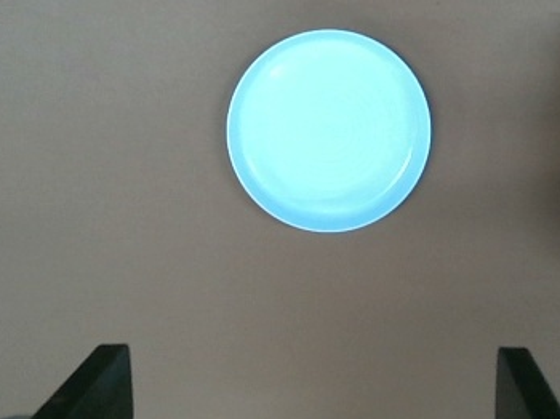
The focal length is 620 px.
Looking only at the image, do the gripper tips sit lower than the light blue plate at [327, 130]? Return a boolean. True
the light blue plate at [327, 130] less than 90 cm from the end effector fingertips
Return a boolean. True
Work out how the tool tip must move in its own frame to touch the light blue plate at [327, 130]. Left: 1.3 cm, then up: 4.2 cm, then forward: 41.3 cm
